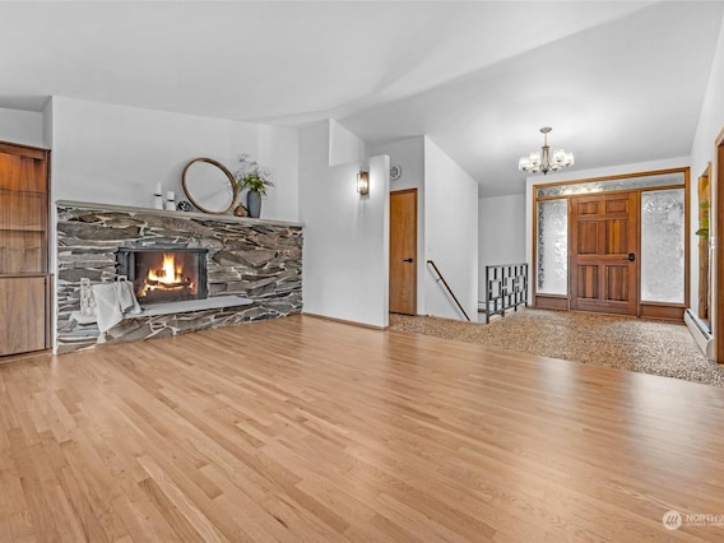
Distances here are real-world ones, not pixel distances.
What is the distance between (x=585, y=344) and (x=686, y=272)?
2.96 m

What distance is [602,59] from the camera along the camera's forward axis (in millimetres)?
3879

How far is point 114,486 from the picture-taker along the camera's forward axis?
1524 millimetres

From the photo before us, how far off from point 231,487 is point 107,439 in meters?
0.91

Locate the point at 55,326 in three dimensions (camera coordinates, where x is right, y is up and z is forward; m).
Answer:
(-3.16, -0.57, 3.56)

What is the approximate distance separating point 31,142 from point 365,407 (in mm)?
4670

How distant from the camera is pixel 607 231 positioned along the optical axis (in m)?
6.28

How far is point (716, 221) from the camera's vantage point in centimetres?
340

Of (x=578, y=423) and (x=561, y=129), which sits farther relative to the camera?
(x=561, y=129)

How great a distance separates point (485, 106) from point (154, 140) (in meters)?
4.34

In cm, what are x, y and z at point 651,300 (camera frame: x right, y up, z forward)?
(466, -46, 594)

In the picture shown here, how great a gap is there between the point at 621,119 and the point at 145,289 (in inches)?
258

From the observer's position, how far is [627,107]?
4.68m

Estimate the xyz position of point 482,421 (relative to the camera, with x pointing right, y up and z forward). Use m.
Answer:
(0.73, -0.91, 2.21)

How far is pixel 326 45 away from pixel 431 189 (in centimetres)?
302

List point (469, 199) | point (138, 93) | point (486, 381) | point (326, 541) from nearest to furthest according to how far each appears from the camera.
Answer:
point (326, 541), point (486, 381), point (138, 93), point (469, 199)

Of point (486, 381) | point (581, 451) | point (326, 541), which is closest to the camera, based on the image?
point (326, 541)

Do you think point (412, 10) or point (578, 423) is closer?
point (578, 423)

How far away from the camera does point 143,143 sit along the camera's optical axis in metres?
4.26

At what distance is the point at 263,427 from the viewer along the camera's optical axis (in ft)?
6.82

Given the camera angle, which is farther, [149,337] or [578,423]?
[149,337]

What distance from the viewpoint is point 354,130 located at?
585 centimetres

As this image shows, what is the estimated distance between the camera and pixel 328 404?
241 centimetres
